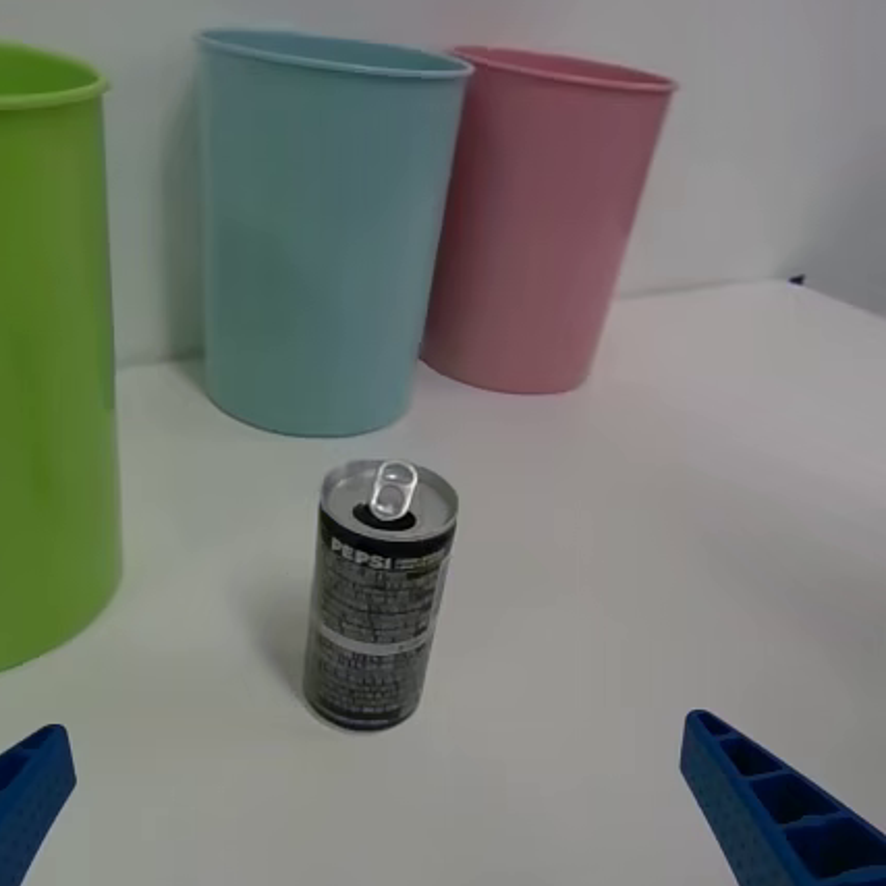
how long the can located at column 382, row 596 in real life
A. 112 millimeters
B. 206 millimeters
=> A. 112 millimeters
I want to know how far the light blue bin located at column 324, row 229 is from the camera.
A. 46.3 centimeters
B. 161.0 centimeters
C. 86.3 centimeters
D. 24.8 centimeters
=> A. 46.3 centimeters
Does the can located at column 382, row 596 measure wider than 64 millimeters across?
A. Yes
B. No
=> B. No
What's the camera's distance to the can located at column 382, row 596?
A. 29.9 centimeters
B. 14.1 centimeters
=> A. 29.9 centimeters
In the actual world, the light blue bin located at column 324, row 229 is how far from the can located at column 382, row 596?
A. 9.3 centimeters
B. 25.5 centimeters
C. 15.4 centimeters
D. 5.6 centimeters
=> B. 25.5 centimeters
